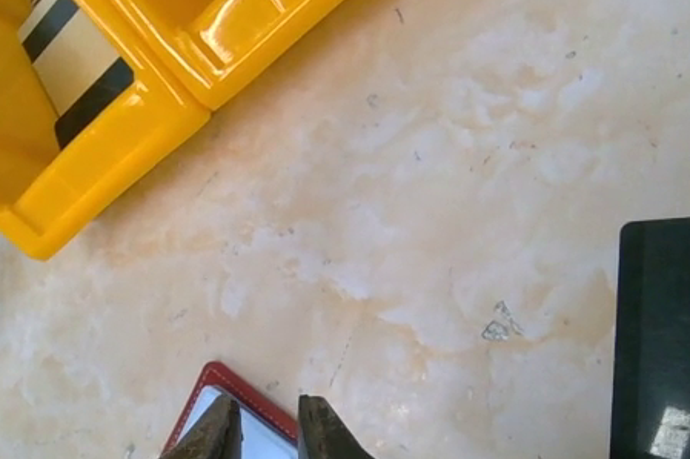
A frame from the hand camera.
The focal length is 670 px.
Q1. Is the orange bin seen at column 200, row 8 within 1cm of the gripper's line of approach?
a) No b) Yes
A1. a) No

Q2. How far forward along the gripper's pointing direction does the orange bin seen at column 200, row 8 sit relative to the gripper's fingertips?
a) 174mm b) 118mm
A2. a) 174mm

